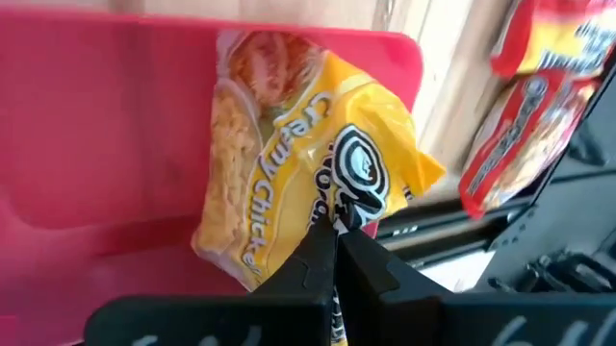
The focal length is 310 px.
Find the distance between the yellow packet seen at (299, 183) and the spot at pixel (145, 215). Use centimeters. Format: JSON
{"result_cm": 11.8}
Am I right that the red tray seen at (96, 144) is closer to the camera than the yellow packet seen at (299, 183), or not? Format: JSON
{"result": false}
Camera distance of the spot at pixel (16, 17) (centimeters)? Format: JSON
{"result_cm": 11.8}
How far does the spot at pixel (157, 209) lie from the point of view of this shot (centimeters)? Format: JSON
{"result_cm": 18.3}
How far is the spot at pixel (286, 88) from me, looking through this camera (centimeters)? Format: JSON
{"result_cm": 11.5}
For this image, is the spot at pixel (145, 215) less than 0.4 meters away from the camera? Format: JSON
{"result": true}
